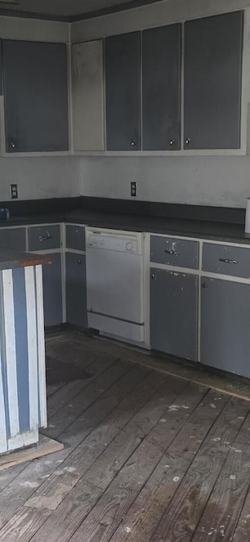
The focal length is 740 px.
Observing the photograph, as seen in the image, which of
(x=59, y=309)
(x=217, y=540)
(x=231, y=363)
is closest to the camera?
(x=217, y=540)

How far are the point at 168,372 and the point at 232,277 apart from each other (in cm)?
80

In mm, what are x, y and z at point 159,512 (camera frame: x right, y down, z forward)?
(141, 987, 3021)

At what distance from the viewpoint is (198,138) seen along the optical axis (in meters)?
5.27

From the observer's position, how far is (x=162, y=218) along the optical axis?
589 cm

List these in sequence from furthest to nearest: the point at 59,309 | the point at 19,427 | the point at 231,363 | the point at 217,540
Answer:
the point at 59,309, the point at 231,363, the point at 19,427, the point at 217,540

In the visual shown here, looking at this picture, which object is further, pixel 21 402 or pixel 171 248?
pixel 171 248

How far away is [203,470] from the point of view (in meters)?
3.42

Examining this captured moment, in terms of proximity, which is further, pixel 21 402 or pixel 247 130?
pixel 247 130

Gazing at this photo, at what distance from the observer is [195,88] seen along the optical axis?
5.25m

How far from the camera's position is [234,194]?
5463mm

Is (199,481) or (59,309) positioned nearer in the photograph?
(199,481)

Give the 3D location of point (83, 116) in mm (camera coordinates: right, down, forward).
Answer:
(-352, -1303, 6288)

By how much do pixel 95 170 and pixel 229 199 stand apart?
1.66m

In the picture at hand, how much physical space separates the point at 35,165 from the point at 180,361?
7.81 feet

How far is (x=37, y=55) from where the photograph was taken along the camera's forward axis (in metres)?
6.15

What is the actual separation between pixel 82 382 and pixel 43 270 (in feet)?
4.86

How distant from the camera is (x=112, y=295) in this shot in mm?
5516

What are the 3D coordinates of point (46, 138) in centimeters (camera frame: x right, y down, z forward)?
(-67, -111, 624)

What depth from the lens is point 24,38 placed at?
609 centimetres

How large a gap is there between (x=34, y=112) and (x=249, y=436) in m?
3.45

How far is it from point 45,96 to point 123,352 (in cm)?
230

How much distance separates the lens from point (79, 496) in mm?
3149
